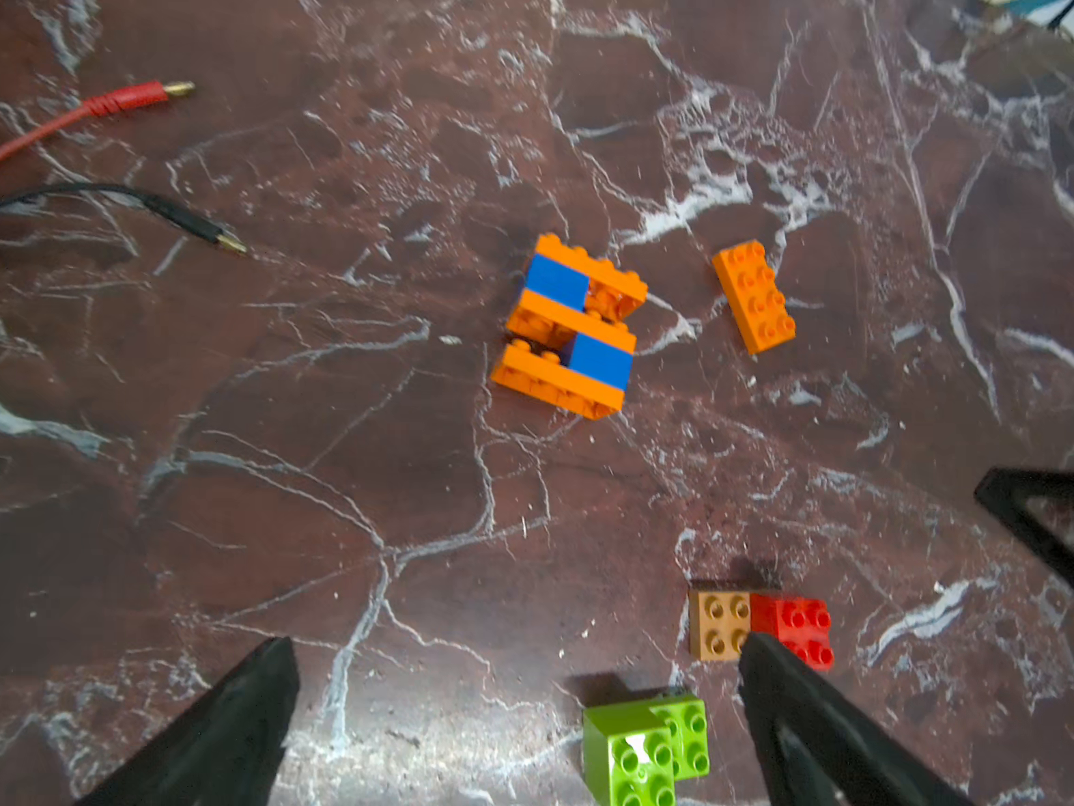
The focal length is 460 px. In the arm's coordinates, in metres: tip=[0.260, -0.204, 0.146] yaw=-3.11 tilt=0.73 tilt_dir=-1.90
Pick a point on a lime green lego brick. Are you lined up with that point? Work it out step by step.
Lime green lego brick: at (625, 735)
Spot straight below the gripper: (431, 565)
Error right in the image ~ 0.084 m
Error up in the image ~ -0.069 m
Image right, in the arm's axes = (cos(yaw), sin(yaw)) = (cos(-3.11), sin(-3.11)) = (-1.000, -0.032)
Image up, in the arm's axes = (-sin(yaw), cos(yaw)) = (0.032, -1.000)
Move = error right * image right + error up * image up = 0.084 * (-1.000, -0.032) + (-0.069) * (0.032, -1.000) = (-0.086, 0.066) m
Target = tip + move = (0.260, -0.204) + (-0.086, 0.066) = (0.174, -0.138) m
Length of the move = sqrt((-0.086)**2 + 0.066**2) = 0.108 m
Lined up (within 0.02 m)? 0.108 >= 0.02, so no
